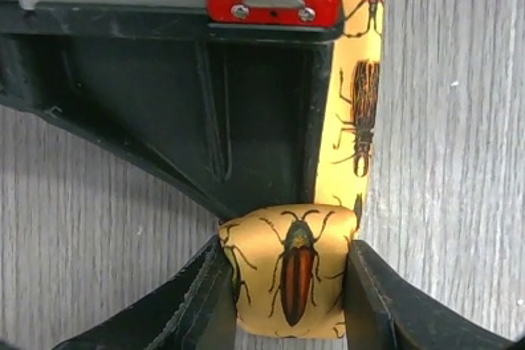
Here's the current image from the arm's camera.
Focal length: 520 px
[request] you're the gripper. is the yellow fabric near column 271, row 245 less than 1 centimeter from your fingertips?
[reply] no
